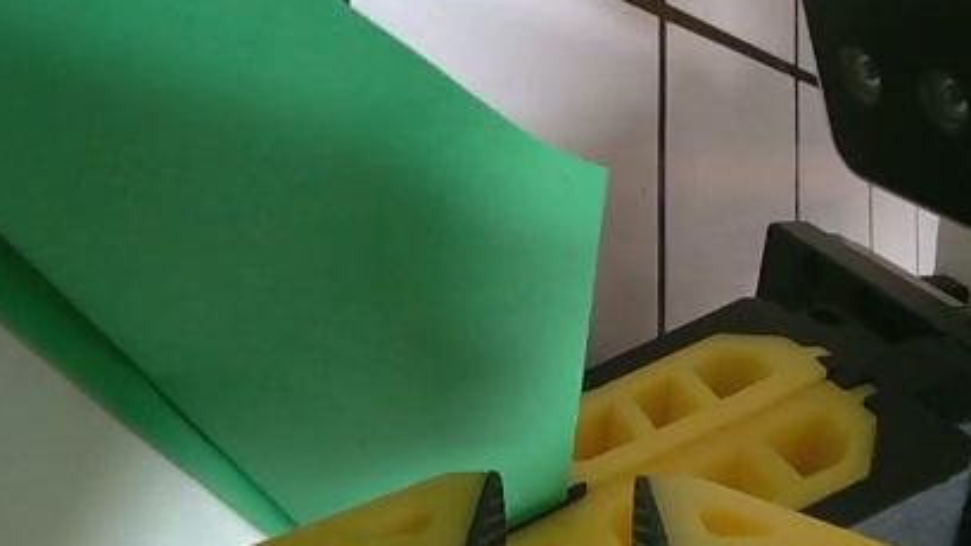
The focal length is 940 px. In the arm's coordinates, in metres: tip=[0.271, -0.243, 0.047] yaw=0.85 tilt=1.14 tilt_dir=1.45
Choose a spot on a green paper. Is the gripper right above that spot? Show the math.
Green paper: at (340, 264)
Spot straight below the gripper: (311, 474)
Offset right in the image: about -0.003 m
Offset up in the image: about 0.026 m
Image right, in the arm's axes = (cos(yaw), sin(yaw)) = (cos(0.85), sin(0.85)) = (0.660, 0.751)
Image up, in the arm's axes = (-sin(yaw), cos(yaw)) = (-0.751, 0.660)
Move = offset right * image right + offset up * image up = -0.003 * (0.660, 0.751) + 0.026 * (-0.751, 0.660) = (-0.022, 0.015) m
Target = tip + move = (0.271, -0.243) + (-0.022, 0.015) = (0.249, -0.228) m
Length of the move = sqrt((-0.022)^2 + 0.015^2) = 0.027 m
Lined up (within 0.02 m)? 0.027 >= 0.02, so no
